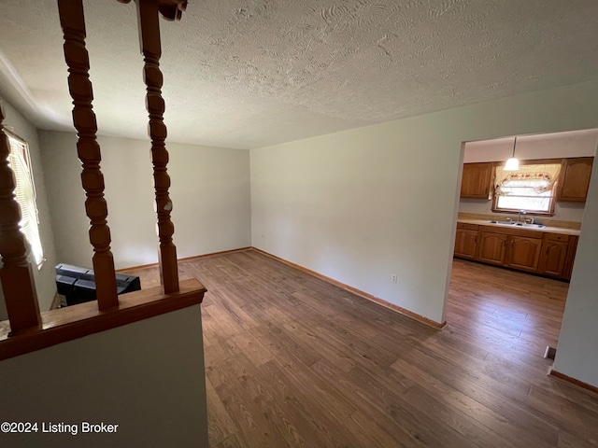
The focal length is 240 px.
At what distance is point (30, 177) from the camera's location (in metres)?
2.64

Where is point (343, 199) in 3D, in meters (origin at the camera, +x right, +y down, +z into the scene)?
(0.65, -0.36, 3.52)

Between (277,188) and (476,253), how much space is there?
13.7 ft

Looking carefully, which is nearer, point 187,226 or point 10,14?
point 10,14

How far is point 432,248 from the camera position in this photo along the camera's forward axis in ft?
8.66

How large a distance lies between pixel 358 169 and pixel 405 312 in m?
1.92

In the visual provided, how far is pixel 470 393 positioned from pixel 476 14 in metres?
2.41

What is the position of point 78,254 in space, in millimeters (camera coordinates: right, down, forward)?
(-3547, 487, 3855)

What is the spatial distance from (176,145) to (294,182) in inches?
92.0

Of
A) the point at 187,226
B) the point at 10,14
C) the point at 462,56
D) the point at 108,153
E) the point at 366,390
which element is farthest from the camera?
the point at 187,226

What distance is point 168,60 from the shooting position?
1485 mm

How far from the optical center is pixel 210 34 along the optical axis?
4.09 feet

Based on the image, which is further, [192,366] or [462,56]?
[462,56]

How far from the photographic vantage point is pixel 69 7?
726 mm

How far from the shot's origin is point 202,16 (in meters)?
1.12

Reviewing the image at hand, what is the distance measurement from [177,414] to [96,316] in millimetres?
618

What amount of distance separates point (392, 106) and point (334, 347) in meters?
2.41

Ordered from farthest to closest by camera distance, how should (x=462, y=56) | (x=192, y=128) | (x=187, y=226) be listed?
(x=187, y=226)
(x=192, y=128)
(x=462, y=56)

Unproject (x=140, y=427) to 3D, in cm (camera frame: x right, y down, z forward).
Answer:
(-65, 84, 99)

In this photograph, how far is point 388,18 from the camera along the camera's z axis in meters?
1.12

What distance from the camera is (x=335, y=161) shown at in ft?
11.7

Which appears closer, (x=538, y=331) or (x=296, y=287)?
(x=538, y=331)

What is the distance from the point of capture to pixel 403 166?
280 centimetres
